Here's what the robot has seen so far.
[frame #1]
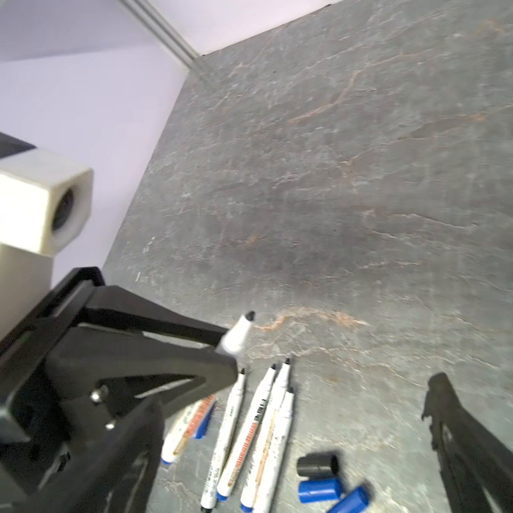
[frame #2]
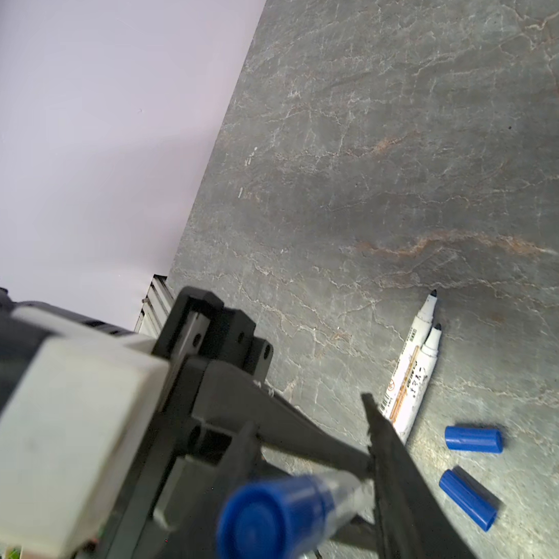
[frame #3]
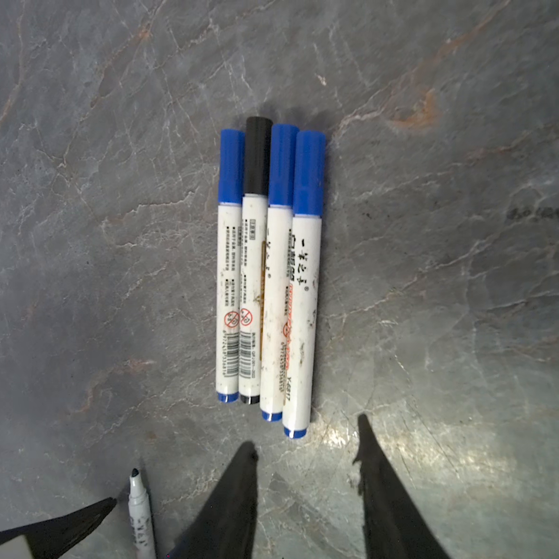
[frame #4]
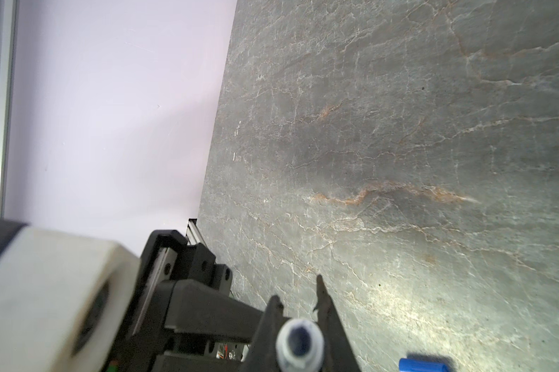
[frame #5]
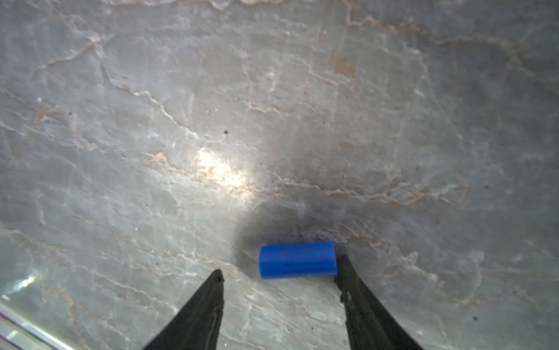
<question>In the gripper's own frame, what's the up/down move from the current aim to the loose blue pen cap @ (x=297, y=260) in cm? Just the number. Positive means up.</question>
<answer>1.5</answer>
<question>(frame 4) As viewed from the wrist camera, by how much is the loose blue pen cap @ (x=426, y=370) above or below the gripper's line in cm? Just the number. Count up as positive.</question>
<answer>-11.5</answer>
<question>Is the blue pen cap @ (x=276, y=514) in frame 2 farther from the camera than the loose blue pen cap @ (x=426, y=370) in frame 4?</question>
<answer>no</answer>
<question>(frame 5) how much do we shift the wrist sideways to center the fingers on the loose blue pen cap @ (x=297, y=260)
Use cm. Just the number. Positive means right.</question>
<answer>0.7</answer>
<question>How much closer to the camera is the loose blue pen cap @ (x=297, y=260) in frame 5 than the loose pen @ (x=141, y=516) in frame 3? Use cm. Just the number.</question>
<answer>15.3</answer>
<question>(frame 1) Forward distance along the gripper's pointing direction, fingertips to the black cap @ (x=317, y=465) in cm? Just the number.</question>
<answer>7.1</answer>
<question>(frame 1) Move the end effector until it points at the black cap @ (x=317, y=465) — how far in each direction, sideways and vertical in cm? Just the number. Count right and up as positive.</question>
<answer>(1.8, -16.3)</answer>
